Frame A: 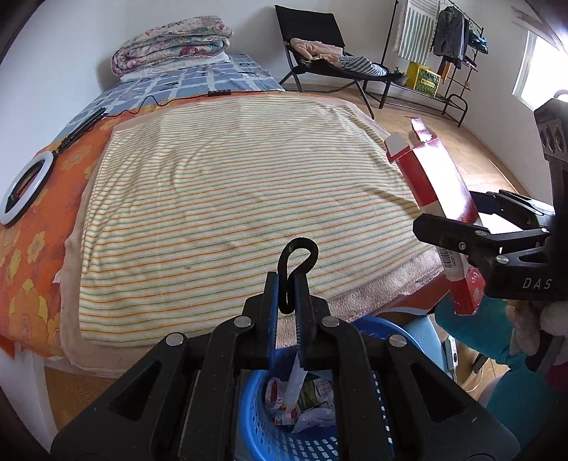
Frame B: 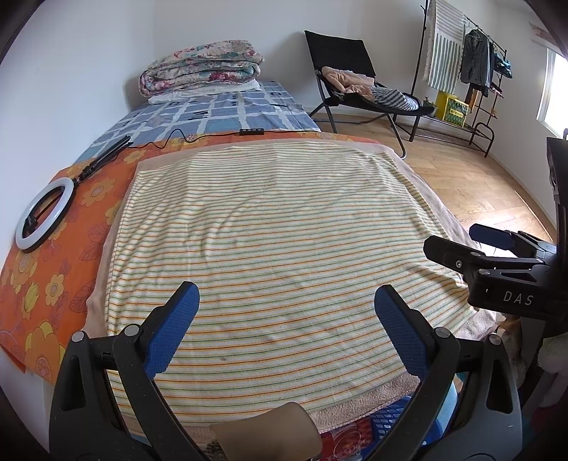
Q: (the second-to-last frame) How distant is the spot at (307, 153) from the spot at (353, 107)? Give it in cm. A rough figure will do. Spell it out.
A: thirty-five centimetres
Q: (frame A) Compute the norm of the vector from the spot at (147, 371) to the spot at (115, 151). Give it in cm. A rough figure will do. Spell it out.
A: forty-four centimetres
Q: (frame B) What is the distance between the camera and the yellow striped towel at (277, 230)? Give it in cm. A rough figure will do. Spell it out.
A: thirty-one centimetres
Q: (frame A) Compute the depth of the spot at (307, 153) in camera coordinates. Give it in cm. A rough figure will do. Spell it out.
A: thirty-five centimetres
